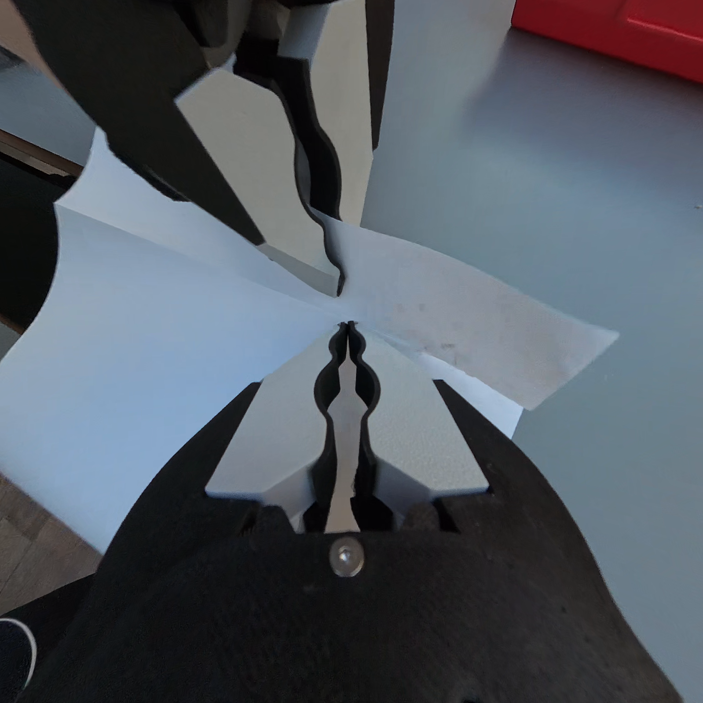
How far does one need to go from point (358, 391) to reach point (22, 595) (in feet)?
5.42

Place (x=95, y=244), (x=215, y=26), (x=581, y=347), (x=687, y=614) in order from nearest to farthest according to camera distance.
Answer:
(x=215, y=26) < (x=581, y=347) < (x=687, y=614) < (x=95, y=244)

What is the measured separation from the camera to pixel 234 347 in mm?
169

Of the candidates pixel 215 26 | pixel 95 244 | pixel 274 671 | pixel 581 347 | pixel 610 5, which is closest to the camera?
pixel 274 671

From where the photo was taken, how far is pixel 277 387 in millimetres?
93

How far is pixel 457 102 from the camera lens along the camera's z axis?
182 mm

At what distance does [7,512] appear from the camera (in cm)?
107.6

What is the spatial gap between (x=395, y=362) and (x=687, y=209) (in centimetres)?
18.5

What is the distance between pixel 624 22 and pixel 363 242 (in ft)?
0.59

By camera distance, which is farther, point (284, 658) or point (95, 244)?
point (95, 244)

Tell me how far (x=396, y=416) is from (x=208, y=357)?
5.06 inches

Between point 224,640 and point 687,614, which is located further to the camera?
point 687,614

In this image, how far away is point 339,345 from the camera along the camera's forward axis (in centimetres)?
12.4

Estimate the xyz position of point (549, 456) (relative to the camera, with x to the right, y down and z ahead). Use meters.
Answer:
(0.094, 0.050, 0.140)

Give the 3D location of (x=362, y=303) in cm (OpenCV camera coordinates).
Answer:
(0.6, -2.5, 15.0)

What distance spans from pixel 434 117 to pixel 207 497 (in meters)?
0.23

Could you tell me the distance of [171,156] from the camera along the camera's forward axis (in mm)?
67

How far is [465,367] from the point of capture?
14.4 cm

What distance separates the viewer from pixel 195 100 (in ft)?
0.21

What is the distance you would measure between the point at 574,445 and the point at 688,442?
4.8 cm

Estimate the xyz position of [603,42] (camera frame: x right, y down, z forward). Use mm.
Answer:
(142, -173, 165)

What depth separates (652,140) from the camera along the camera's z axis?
16.3cm

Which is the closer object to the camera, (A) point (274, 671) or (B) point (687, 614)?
(A) point (274, 671)
